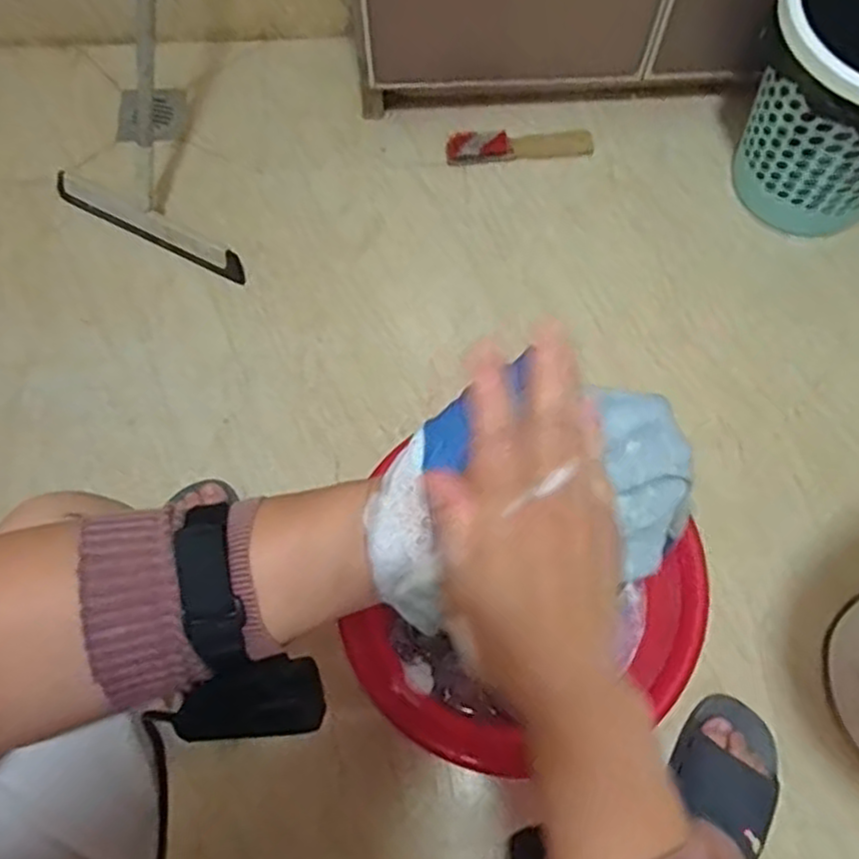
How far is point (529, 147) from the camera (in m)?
1.036
